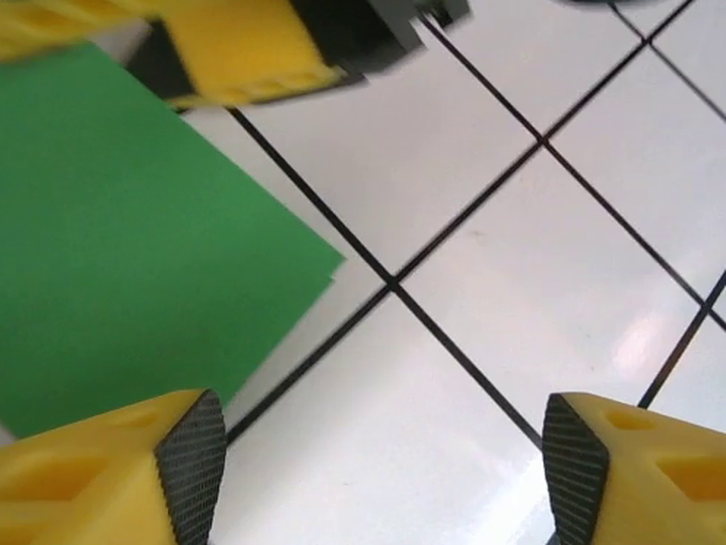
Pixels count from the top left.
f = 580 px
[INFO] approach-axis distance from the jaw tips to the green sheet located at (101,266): 6.6 cm
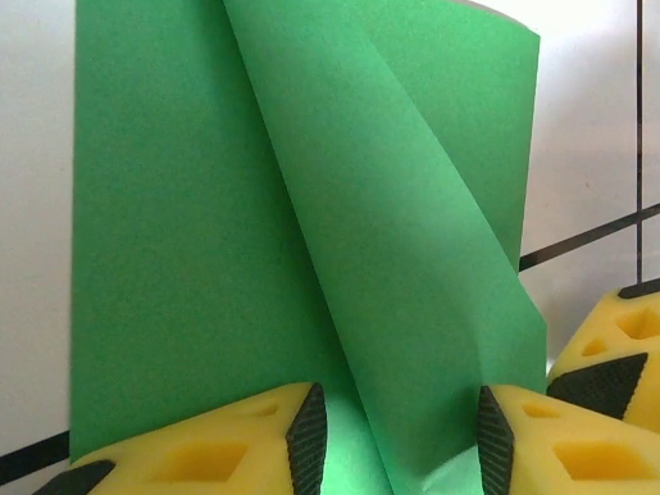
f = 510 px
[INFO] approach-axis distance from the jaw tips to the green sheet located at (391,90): 1.7 cm
